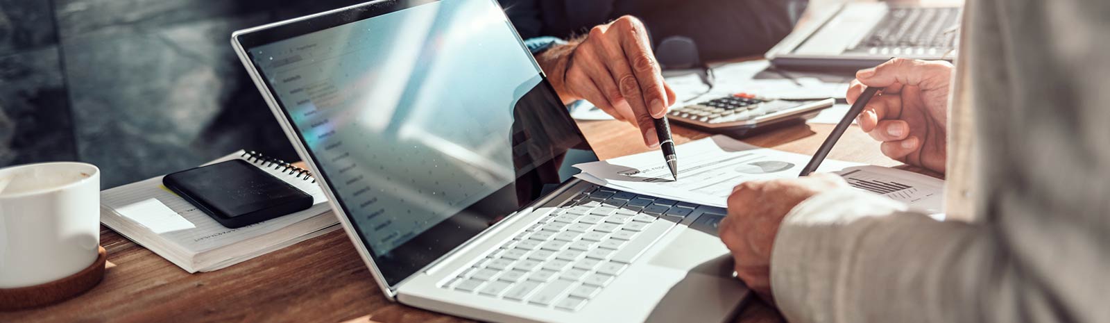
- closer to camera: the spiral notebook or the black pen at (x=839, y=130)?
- The spiral notebook.
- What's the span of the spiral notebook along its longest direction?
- 19.5 centimetres.
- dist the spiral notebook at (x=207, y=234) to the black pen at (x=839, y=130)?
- 59.5 centimetres.
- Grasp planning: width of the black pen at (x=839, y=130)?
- 1.1 centimetres.
